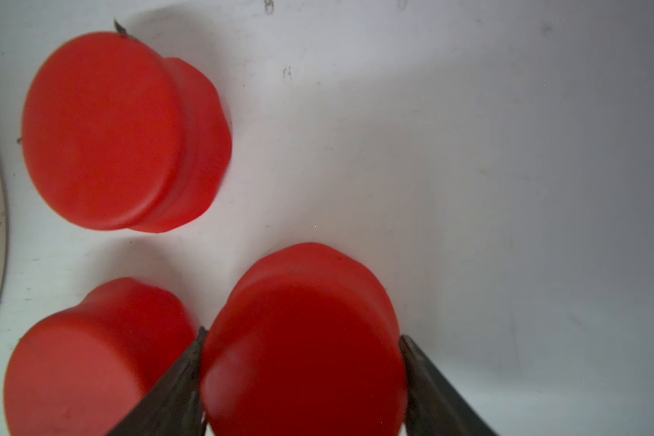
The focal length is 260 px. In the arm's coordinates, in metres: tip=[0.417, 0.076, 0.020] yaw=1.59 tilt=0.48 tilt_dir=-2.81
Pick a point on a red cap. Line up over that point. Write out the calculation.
Red cap: at (126, 137)
Spot straight below the gripper: (304, 351)
Gap right in the picture: about -0.057 m
Gap up in the picture: about 0.070 m
Picture right, in the arm's axes = (cos(yaw), sin(yaw)) = (cos(1.59), sin(1.59)) = (-0.019, 1.000)
Picture up, in the arm's axes = (-sin(yaw), cos(yaw)) = (-1.000, -0.019)
Move = gap right * picture right + gap up * picture up = -0.057 * (-0.019, 1.000) + 0.070 * (-1.000, -0.019) = (-0.069, -0.058) m
Goal = tip + move = (0.417, 0.076) + (-0.069, -0.058) = (0.348, 0.018) m
Length of the move = sqrt((-0.069)^2 + (-0.058)^2) = 0.090 m
Lined up already (within 0.02 m)? 0.090 >= 0.02, so no
